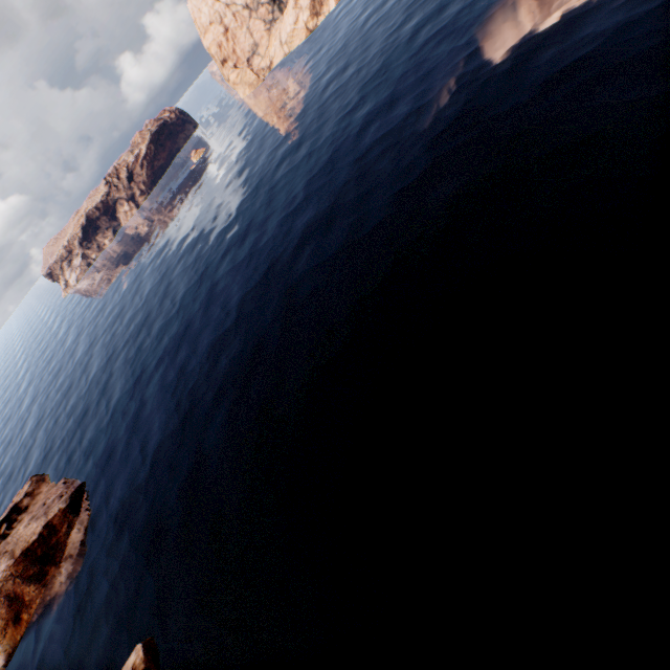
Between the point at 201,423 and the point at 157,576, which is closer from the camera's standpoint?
the point at 157,576

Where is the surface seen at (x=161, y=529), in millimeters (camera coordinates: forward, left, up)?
(31312, 16194, -18151)

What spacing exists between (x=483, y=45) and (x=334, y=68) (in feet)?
135

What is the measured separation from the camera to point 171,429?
38875mm

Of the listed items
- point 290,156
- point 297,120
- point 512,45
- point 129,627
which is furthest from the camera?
point 297,120

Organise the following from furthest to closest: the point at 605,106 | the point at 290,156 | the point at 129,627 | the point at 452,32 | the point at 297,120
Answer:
1. the point at 297,120
2. the point at 290,156
3. the point at 452,32
4. the point at 129,627
5. the point at 605,106

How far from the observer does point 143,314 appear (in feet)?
219

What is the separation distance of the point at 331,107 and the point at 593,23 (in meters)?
39.7

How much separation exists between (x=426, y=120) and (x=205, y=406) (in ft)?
132

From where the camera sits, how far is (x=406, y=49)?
166 ft

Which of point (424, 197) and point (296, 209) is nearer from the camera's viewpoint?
point (424, 197)

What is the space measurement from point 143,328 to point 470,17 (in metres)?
69.1

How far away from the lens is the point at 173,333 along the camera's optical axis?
2072 inches

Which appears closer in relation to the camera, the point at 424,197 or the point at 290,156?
the point at 424,197

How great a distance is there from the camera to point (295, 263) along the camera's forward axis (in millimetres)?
39969

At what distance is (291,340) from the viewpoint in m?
33.1

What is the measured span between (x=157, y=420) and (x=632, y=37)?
58319 mm

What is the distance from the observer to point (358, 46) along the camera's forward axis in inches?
2591

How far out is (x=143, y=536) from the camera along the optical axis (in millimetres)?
32344

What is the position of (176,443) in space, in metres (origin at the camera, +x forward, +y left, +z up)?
(36.84, 17.44, -11.92)

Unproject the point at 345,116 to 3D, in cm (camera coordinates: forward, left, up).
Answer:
(5241, -172, 3415)

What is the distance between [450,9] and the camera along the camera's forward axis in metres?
47.9

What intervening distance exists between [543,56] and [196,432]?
49570 millimetres
